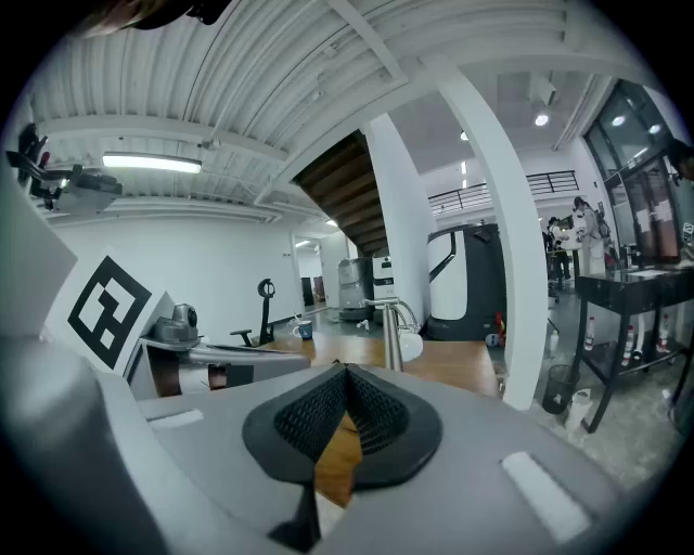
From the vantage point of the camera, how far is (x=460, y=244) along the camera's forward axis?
3.866 feet

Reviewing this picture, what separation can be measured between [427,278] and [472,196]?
503.1cm

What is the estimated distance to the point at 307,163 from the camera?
1840 mm

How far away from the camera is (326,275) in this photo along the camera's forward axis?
13.976 feet

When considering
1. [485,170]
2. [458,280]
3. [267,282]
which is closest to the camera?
[485,170]

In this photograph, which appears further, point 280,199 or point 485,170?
point 280,199

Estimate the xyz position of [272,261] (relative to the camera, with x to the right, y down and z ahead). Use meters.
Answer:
(-1.574, -0.416, 3.250)

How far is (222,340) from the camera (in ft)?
7.376

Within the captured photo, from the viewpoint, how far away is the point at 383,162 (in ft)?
4.408

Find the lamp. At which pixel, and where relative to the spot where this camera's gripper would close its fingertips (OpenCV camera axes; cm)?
(392, 332), offset (8.5, 3.6, 17.0)

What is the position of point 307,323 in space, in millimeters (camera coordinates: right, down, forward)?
(-217, 227, 854)

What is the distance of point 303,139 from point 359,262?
1901 millimetres

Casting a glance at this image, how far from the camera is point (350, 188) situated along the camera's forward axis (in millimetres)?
2296

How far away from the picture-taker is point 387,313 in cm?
28.1

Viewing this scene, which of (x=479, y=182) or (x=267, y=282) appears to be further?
(x=479, y=182)

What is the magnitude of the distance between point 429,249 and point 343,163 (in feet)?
5.480

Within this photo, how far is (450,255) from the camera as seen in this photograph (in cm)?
123.8

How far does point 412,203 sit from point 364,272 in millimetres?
1246
